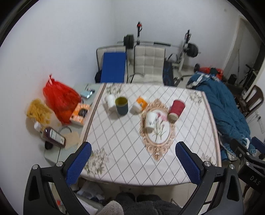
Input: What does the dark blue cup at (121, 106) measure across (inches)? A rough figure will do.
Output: Probably around 3 in.
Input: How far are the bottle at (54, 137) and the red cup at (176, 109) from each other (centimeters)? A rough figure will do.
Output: Somewhere around 72 cm.
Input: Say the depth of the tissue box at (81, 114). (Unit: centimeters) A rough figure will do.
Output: The depth is 58 cm.
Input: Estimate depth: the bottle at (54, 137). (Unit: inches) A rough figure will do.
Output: I'd say 16 in.
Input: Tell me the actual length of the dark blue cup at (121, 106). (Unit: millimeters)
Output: Estimated 119 mm.
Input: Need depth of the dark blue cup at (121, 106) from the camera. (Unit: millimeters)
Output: Approximately 548 mm.
